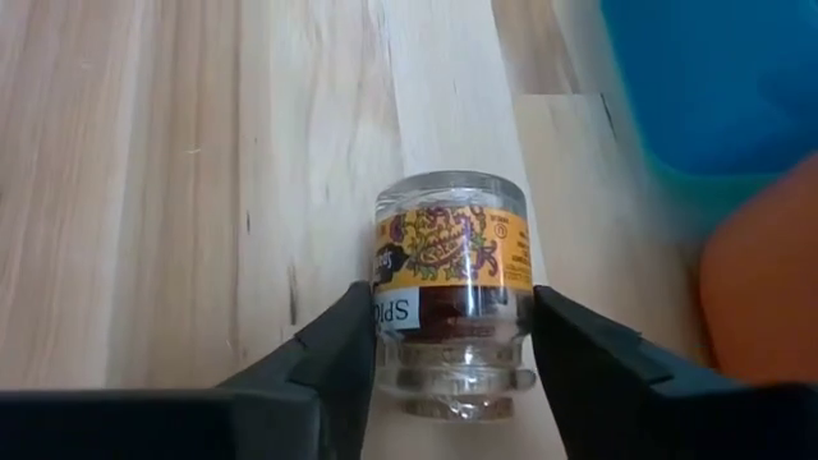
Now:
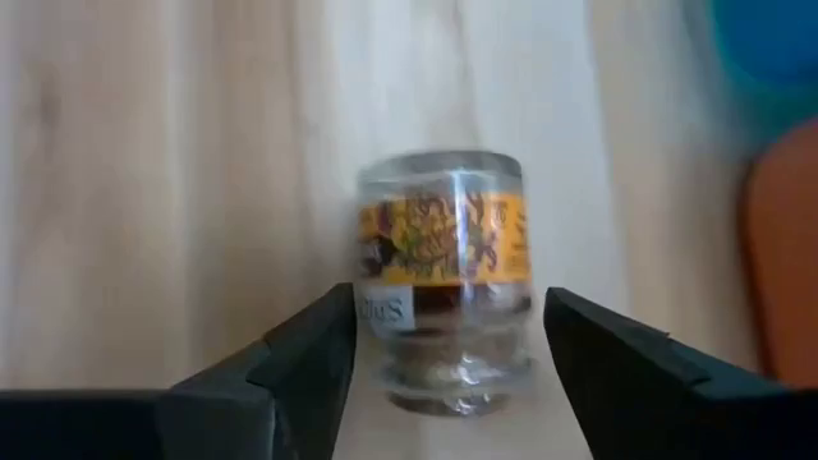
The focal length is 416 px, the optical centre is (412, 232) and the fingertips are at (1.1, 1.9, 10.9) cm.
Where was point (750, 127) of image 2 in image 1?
[682, 214]
